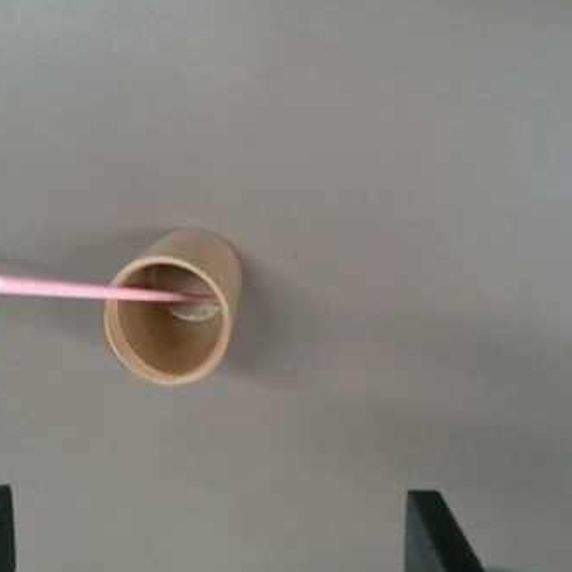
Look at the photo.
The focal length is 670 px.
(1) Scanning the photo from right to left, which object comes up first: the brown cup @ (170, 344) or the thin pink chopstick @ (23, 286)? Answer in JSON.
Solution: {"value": "the brown cup"}
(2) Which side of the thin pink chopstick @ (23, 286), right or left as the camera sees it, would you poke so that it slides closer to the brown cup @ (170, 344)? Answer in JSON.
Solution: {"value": "left"}
